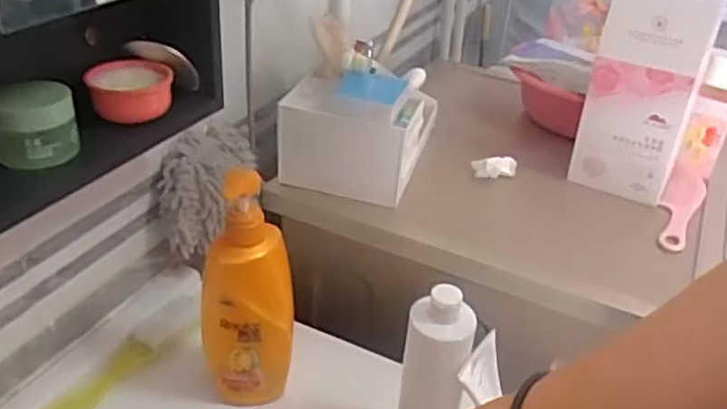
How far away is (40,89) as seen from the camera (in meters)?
0.56

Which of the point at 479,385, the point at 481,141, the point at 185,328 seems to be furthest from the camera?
the point at 481,141

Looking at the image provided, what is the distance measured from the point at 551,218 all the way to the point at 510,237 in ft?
0.27

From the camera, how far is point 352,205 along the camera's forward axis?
33.47 inches

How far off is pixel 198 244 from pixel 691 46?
24.59 inches

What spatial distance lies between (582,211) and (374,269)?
284 mm

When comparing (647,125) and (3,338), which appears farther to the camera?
(647,125)

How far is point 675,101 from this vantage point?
0.82 metres

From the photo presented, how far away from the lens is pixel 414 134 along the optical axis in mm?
832

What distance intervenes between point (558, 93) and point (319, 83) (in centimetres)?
34.5

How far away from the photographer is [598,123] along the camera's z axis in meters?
0.88

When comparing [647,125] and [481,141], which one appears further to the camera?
[481,141]

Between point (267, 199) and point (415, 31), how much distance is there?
0.65 m

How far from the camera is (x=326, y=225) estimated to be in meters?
0.86

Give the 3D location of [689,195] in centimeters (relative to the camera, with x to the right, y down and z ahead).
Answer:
(46.9, -1.3, 97.7)

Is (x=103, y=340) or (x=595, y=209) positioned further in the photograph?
(x=595, y=209)

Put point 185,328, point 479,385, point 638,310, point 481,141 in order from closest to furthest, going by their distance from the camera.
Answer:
point 479,385
point 638,310
point 185,328
point 481,141

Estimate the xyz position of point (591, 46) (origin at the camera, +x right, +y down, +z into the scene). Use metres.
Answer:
(0.351, -0.242, 1.042)

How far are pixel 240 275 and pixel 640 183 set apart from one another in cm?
54.2

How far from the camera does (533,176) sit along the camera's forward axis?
94.4 centimetres

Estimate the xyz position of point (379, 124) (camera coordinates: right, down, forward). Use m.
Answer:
(0.019, -0.092, 0.785)

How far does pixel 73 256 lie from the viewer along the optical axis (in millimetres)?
716

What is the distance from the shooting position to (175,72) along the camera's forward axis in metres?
0.67
